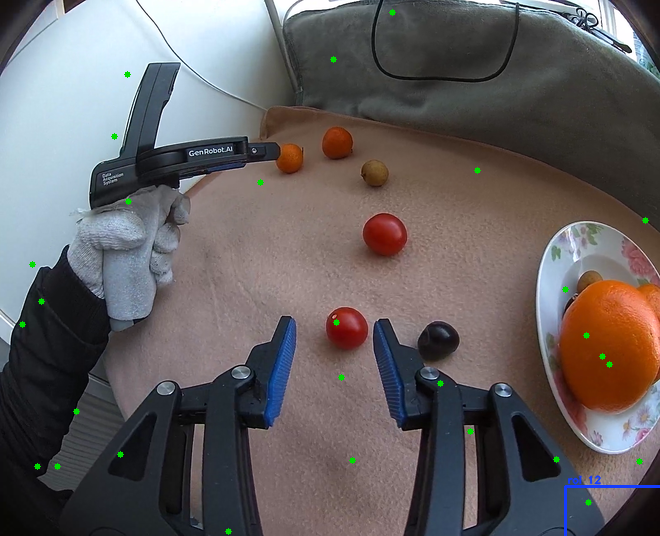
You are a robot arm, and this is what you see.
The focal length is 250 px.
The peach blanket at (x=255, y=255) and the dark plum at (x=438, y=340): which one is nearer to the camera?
Pretty sure it's the dark plum.
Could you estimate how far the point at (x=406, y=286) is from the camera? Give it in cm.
Estimated at 17.2cm.
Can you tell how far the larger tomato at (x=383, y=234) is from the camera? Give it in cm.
17.9cm, roughly.
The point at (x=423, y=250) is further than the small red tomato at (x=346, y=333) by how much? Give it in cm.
I'd say 4.8cm.
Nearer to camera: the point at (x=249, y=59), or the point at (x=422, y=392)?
The point at (x=422, y=392), I think.
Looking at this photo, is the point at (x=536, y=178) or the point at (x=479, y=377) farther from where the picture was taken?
Looks like the point at (x=536, y=178).
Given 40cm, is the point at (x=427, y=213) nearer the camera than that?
Yes
